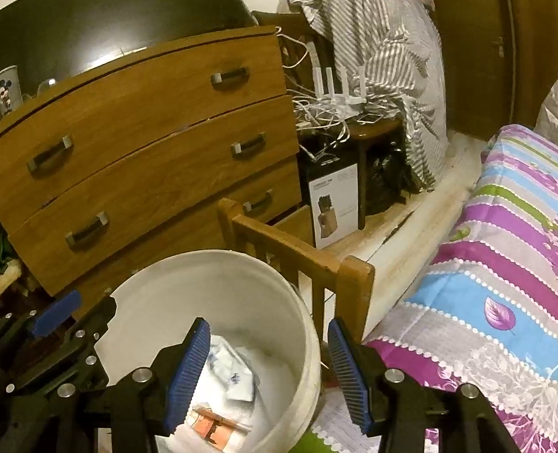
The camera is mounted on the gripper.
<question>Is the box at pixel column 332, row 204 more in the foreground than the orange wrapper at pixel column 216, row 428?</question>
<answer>nope</answer>
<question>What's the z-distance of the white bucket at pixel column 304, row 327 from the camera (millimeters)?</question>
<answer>Roughly 205 mm.</answer>
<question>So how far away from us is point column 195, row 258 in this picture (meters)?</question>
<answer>I'd estimate 0.296 m.</answer>
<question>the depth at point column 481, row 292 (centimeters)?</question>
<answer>About 22.4 cm.</answer>
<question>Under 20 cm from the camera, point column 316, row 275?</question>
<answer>nope</answer>
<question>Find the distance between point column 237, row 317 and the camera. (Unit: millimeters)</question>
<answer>It's about 336 mm away.</answer>
